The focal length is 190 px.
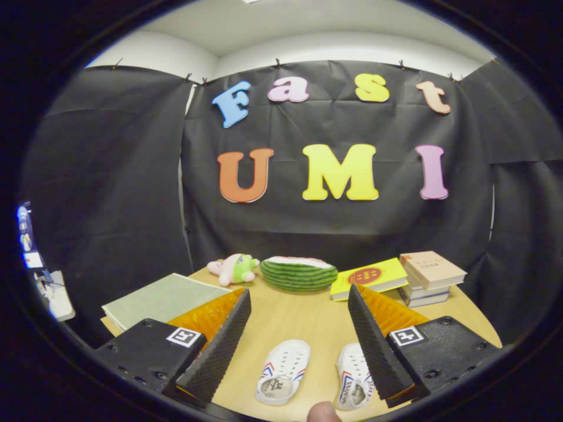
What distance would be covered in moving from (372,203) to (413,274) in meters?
0.41

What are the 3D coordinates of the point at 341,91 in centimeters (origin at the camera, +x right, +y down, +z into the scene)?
(29.1, -71.6, 75.2)

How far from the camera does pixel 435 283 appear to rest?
15.34 inches

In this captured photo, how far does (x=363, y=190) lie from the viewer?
0.80 m

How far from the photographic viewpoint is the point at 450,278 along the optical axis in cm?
37.0

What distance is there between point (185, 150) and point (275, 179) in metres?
0.63

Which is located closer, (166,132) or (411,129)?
(411,129)

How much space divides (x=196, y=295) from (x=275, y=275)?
317mm

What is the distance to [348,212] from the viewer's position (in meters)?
0.82

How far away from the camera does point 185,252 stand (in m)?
1.06

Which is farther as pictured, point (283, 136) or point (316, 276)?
point (283, 136)

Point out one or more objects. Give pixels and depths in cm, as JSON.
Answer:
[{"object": "flat grey-green board", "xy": [162, 299], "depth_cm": 36.8}, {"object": "striped green watermelon-slice cushion", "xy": [298, 273], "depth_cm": 61.5}, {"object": "glossy yellow book", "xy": [369, 276], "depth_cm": 58.7}]

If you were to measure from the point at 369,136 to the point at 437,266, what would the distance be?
2.340 feet

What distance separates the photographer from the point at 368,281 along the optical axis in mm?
558

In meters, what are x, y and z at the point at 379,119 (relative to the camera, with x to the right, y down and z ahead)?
(0.467, -0.517, 0.726)

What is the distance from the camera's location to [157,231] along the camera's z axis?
0.90m

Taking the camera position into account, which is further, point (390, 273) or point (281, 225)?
point (281, 225)

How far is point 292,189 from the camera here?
878 millimetres
